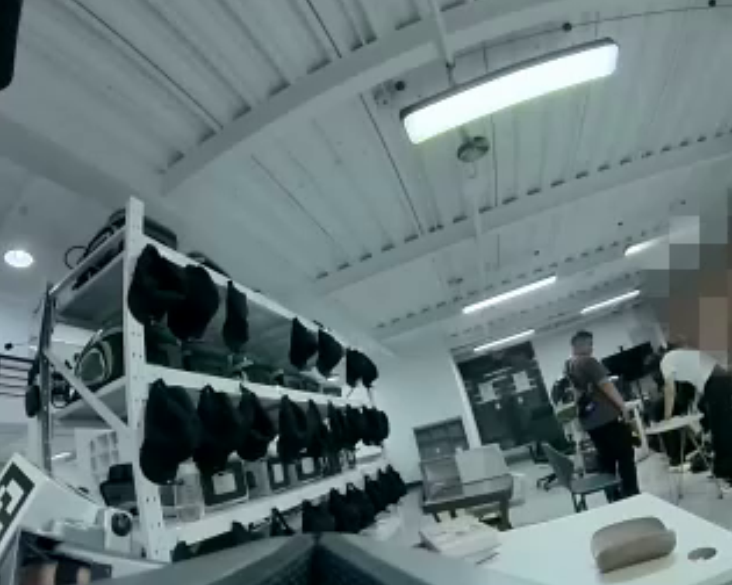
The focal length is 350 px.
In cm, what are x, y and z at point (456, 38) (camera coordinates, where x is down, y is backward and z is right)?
(-117.0, -147.7, 42.7)

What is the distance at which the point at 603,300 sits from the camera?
503.7cm

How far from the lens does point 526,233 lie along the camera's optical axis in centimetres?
384.2

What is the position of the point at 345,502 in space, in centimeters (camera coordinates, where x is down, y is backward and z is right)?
(90.2, -133.9, -7.7)

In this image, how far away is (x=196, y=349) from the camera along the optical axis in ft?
3.984

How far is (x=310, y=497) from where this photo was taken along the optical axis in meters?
1.210

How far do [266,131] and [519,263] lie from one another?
379.6 centimetres

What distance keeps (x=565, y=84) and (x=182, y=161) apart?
82.48 inches

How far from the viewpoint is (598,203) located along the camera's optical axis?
3.564m

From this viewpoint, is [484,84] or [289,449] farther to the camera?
[484,84]

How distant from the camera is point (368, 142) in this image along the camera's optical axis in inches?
88.53

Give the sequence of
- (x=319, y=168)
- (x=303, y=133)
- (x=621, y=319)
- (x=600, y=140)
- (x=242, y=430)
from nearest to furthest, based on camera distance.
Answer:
1. (x=242, y=430)
2. (x=303, y=133)
3. (x=319, y=168)
4. (x=600, y=140)
5. (x=621, y=319)

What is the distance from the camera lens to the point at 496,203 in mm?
3214

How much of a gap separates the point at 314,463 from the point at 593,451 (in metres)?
4.165

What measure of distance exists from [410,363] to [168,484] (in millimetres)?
4778

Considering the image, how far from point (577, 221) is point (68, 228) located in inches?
187.35

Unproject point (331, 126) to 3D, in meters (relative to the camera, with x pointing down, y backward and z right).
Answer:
(-1.001, -2.058, -0.192)

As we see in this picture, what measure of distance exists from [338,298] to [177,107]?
281.4 centimetres

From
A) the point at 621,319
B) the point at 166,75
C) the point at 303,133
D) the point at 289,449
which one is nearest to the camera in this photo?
the point at 289,449

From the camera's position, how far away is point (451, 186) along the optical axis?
285.0 cm

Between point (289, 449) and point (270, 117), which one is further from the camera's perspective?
point (270, 117)

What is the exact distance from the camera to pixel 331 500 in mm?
1333

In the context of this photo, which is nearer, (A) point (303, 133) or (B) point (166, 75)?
(B) point (166, 75)
